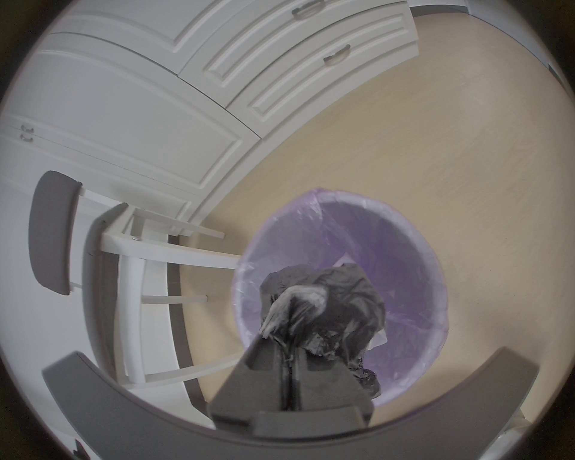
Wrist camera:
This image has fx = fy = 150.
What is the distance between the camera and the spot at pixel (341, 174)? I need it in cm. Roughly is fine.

Somewhere near 41 cm.

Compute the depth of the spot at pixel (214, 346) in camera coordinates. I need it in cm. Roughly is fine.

Looks like 58 cm.

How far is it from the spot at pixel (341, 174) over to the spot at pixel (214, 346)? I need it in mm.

Best guess: 868 mm.

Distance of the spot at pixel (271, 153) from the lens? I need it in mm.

Approximately 622 mm.

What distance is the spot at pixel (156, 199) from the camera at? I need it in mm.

It's roughly 590 mm from the lens.

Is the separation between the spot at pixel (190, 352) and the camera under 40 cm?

no

